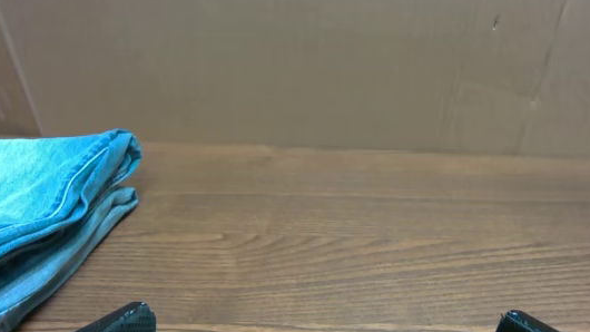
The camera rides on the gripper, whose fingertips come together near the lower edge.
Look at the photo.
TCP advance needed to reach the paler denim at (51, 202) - 0.208 meters
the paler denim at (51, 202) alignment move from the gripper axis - left: 0.243 meters / down: 0.071 meters
